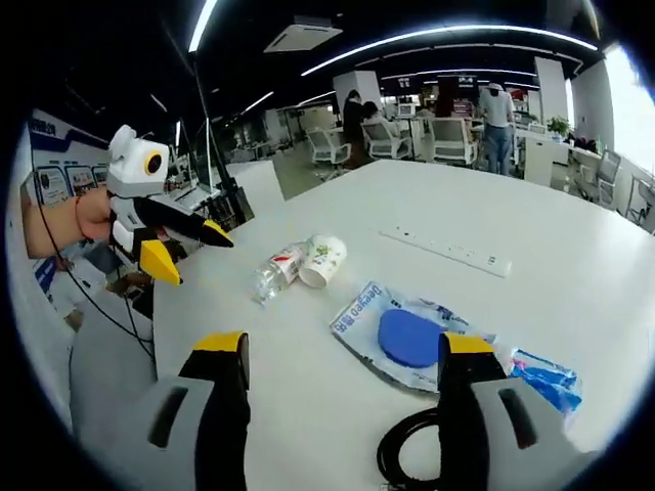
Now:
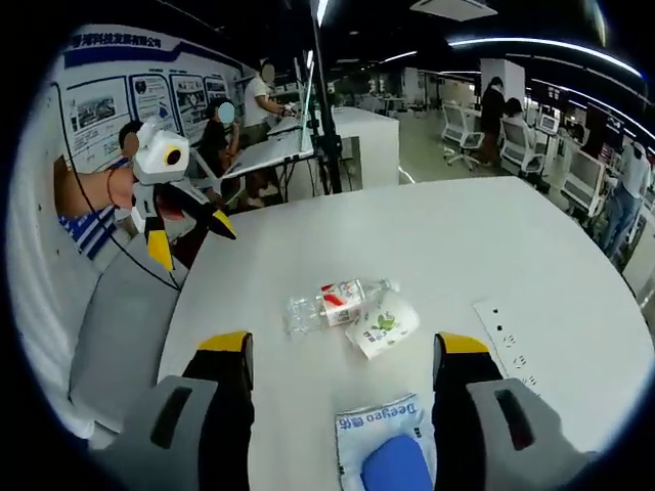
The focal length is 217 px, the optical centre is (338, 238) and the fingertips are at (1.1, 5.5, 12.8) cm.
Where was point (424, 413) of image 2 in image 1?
[388, 289]
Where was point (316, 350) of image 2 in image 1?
[287, 302]
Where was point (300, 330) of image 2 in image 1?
[268, 296]
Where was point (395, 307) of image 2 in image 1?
[324, 240]
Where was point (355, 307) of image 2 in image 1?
[298, 258]
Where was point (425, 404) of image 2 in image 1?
[383, 282]
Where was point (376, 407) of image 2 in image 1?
[352, 300]
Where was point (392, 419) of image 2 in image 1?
[370, 305]
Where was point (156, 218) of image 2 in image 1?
[145, 228]
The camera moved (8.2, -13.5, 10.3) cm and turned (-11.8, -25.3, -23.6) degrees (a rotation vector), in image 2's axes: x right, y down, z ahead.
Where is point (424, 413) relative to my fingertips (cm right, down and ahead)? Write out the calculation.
Match in image 1: (388, 289)
Lens distortion: too large to triangulate
Estimated depth ≈ 17.4 cm
Right of the camera ≈ 10.0 cm
Down from the camera ≈ 20.5 cm
Offset = (right, down, depth) - fingertips = (10.0, 20.5, 17.4) - (1.1, 5.5, 12.8) = (8.9, 15.0, 4.6) cm
Between the fingers? no
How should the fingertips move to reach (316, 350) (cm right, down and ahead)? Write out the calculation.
Match in image 1: (287, 302)
Lens distortion: too large to triangulate
Estimated depth ≈ 27.9 cm
Right of the camera ≈ -3.1 cm
Down from the camera ≈ 16.1 cm
Offset = (right, down, depth) - fingertips = (-3.1, 16.1, 27.9) - (1.1, 5.5, 12.8) = (-4.2, 10.6, 15.1) cm
Between the fingers? no
